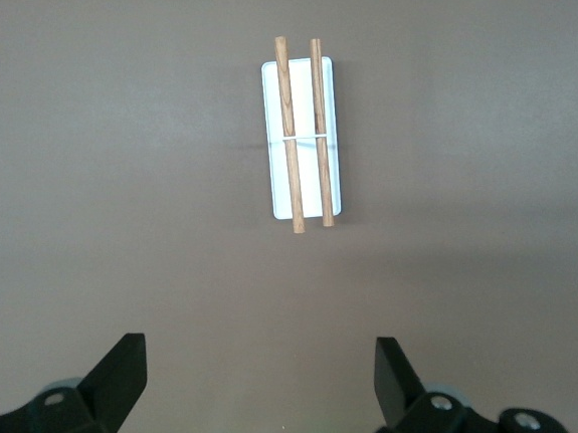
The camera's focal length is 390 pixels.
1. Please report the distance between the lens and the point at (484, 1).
56.5cm
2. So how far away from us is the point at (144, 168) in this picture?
62.0cm
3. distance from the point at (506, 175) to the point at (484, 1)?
25.9cm
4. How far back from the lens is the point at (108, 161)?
62.1cm
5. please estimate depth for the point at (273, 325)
65.3cm
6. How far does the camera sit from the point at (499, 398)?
65.8cm
